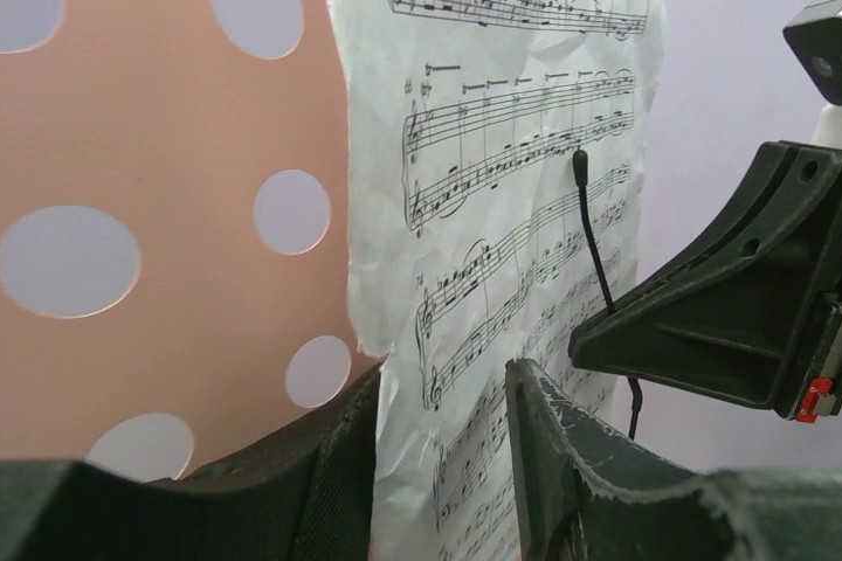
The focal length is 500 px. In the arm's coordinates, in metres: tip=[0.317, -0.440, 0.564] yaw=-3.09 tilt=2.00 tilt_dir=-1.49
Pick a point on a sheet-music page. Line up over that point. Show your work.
Sheet-music page: pixel (497, 82)
Where the gripper would land: (456, 370)
Offset right in the picture: about 0.006 m
Offset up in the picture: about 0.019 m
Picture right, in the arm's axes = (cos(yaw), sin(yaw)) = (cos(-3.09), sin(-3.09)) = (-0.999, -0.052)
Picture up, in the arm's axes = (-sin(yaw), cos(yaw)) = (0.052, -0.999)
Move = offset right * picture right + offset up * picture up = 0.006 * (-0.999, -0.052) + 0.019 * (0.052, -0.999) = (-0.005, -0.019) m
Goal = tip + move = (0.317, -0.440) + (-0.005, -0.019) = (0.312, -0.459) m
Distance to move = sqrt((-0.005)^2 + (-0.019)^2) = 0.01965 m
Already lined up (within 0.02 m)? 0.01965 < 0.02, so yes
